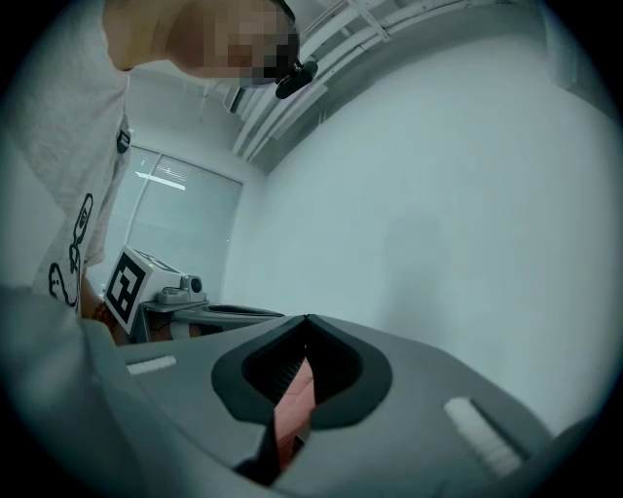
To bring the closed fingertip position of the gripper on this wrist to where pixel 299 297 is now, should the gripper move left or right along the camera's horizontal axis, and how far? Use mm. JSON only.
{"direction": "left", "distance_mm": 56}

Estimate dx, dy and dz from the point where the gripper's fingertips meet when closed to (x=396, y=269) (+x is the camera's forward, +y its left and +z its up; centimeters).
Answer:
(40.3, -33.8, -3.3)

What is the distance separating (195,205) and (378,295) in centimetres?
186.6

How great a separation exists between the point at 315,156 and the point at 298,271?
0.916 m

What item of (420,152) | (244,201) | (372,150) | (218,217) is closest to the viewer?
(420,152)

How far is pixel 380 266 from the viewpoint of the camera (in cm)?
56.4

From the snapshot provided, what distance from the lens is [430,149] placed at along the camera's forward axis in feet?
1.463

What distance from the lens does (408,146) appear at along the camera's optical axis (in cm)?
52.5

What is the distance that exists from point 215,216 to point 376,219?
1.651 metres

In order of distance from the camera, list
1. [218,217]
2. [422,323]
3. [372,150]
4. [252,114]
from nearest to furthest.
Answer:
[422,323] → [372,150] → [252,114] → [218,217]

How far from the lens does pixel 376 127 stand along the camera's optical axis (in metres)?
0.674

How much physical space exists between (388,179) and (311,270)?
2.061 ft

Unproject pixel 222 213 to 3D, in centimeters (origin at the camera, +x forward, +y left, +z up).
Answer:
(156.0, 101.4, 39.6)

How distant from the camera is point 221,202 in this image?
1.557 meters

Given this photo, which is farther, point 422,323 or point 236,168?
point 236,168

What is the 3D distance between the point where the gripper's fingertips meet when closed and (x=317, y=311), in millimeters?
718

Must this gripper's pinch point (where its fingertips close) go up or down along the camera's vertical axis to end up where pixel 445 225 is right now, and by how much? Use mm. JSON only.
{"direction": "up", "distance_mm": 129}

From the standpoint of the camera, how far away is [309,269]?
883mm

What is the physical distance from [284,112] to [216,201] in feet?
3.956

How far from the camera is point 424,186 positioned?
1.528 feet

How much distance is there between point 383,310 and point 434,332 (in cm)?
20.2

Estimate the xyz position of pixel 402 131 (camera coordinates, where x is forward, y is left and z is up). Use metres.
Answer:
(0.549, -0.461, 0.573)

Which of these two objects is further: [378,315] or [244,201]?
[244,201]

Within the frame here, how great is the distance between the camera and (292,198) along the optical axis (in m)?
1.207

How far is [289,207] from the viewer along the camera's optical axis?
1.215 m

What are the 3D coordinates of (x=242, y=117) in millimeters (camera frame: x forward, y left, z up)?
(1208, 717, 1407)

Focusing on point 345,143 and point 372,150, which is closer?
point 372,150
